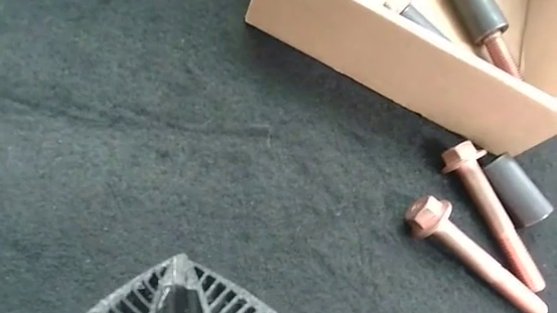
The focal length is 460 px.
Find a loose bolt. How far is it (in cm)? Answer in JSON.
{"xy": [476, 259], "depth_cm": 19.2}
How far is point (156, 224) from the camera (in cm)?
16.7
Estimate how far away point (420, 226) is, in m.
0.189
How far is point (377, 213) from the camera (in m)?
0.194
